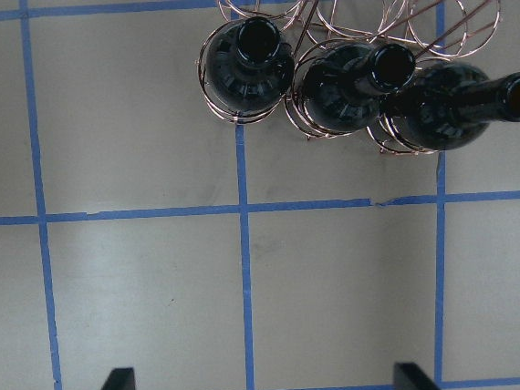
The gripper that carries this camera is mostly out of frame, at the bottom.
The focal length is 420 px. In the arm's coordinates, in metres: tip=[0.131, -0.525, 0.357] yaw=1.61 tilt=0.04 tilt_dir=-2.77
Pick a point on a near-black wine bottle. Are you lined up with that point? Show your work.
Near-black wine bottle: pixel (450, 104)
Going straight down, the gripper lands at: (244, 249)
Error right in the picture ~ 0.150 m
Error up in the picture ~ 0.133 m
Picture right, in the arm's axes = (cos(yaw), sin(yaw)) = (cos(1.61), sin(1.61)) = (-0.039, 0.999)
Picture up, in the arm's axes = (-sin(yaw), cos(yaw)) = (-0.999, -0.039)
Move = error right * picture right + error up * picture up = 0.150 * (-0.039, 0.999) + 0.133 * (-0.999, -0.039) = (-0.139, 0.145) m
Goal = tip + move = (0.131, -0.525) + (-0.139, 0.145) = (-0.008, -0.380) m
Distance to move = sqrt((-0.139)**2 + 0.145**2) = 0.201 m
Lined up (within 0.02 m)? 0.201 >= 0.02, so no
